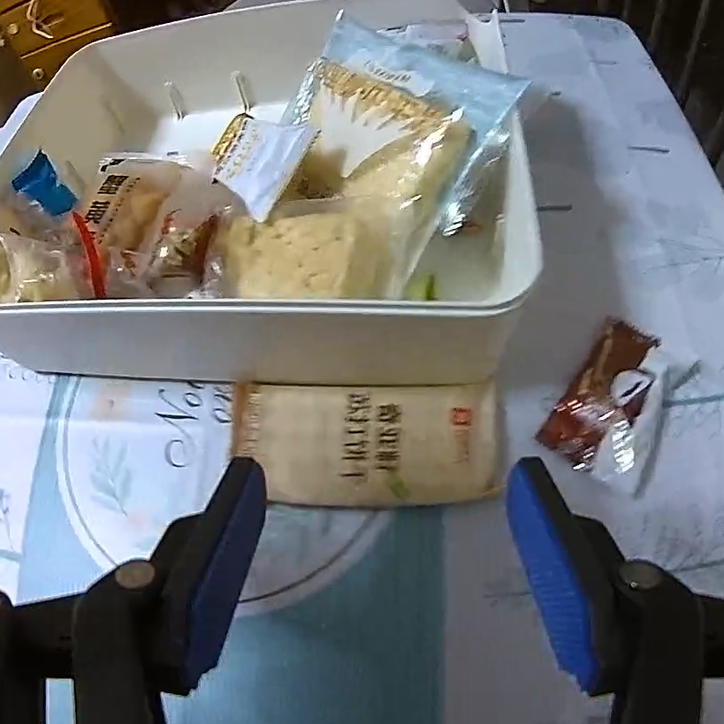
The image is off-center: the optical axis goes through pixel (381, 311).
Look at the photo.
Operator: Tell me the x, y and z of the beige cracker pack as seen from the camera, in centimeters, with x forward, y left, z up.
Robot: [24.0, 0.5, -5.2]
